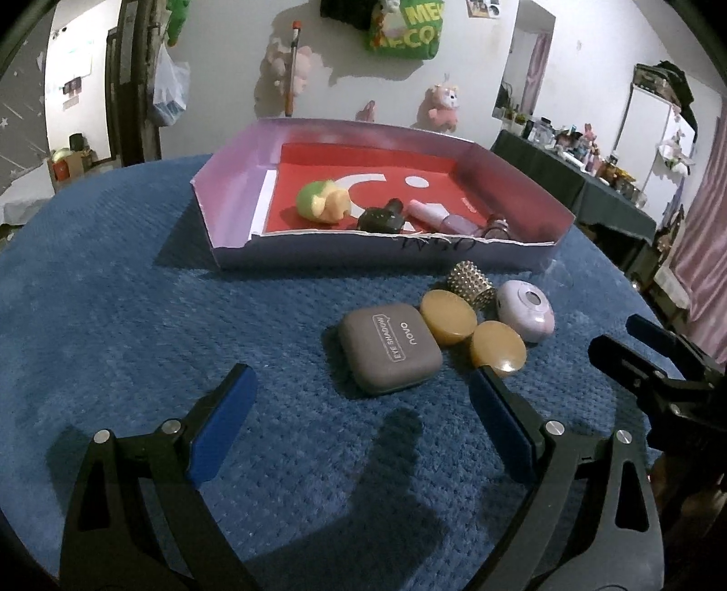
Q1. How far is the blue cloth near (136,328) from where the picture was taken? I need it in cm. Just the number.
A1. 13.3

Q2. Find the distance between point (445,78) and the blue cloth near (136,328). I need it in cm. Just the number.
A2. 151.4

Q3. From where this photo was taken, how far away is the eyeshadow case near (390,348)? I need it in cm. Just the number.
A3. 13.5

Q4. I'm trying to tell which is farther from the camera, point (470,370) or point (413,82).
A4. point (413,82)

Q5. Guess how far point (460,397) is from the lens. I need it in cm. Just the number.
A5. 13.8

